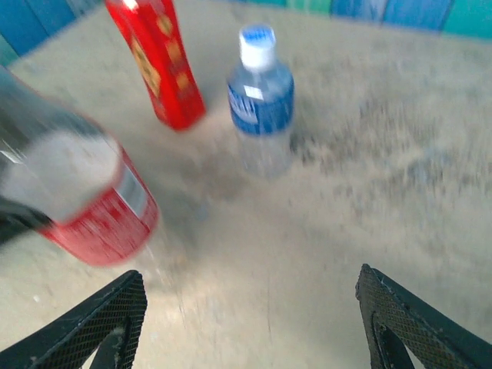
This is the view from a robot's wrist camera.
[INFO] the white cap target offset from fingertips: 0.2 inches right, then 2.5 inches up, then 8.1 inches forward
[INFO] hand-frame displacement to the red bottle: 4.1 inches left, then 3.0 inches up, then 10.5 inches forward
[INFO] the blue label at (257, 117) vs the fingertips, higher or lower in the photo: higher
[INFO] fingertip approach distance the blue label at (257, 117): 8.2 inches
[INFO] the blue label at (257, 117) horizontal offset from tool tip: 0.2 inches right
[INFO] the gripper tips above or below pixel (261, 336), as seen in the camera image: above
